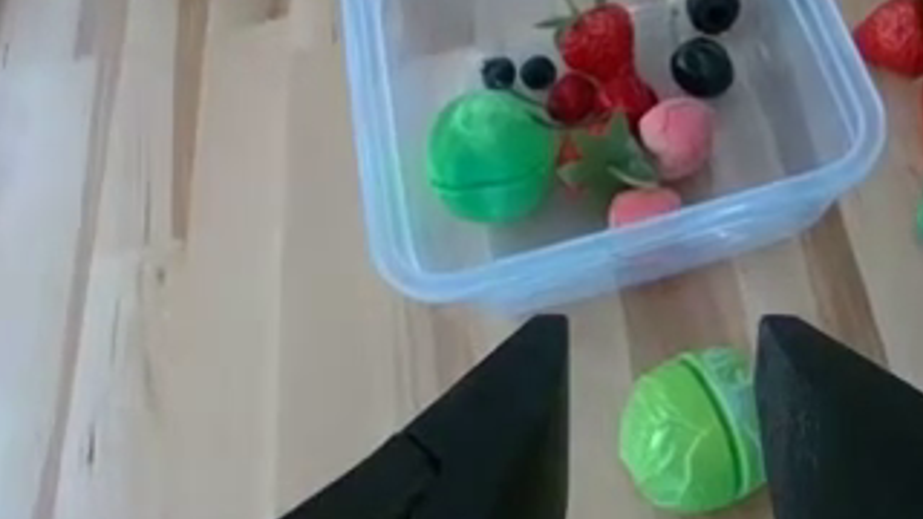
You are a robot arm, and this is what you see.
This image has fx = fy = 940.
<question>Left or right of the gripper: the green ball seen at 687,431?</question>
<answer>right</answer>
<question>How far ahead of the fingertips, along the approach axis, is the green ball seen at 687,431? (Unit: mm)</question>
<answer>151</answer>
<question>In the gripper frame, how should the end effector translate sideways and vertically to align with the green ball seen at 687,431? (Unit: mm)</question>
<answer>18 to the right, 110 down</answer>
